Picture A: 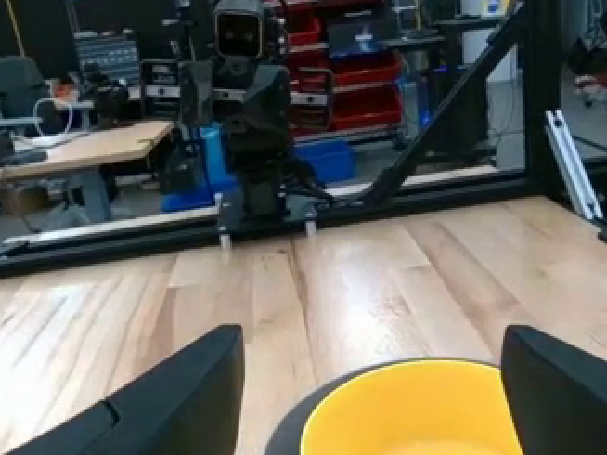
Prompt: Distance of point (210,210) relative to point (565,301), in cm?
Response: 52cm

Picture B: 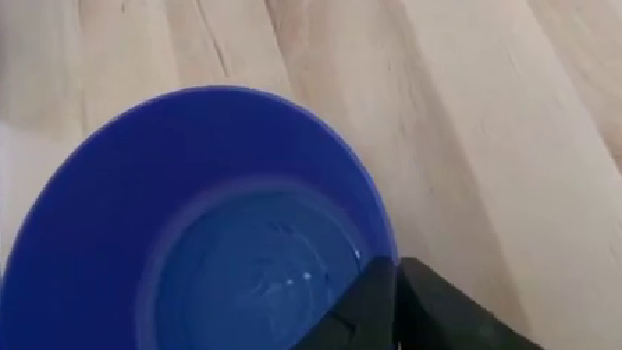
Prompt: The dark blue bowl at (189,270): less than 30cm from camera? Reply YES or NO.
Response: YES

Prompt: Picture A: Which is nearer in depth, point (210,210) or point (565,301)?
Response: point (565,301)

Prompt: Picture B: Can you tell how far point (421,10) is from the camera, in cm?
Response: 17cm

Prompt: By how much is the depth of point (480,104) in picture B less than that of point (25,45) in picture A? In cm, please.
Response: 425cm

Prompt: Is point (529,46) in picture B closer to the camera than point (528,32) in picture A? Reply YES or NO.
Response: YES

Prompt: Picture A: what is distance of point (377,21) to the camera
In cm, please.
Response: 391cm

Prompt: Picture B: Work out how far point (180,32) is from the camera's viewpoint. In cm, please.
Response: 21cm

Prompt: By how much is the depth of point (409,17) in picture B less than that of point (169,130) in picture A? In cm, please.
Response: 238cm

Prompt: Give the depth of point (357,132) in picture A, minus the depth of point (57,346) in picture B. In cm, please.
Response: 394cm

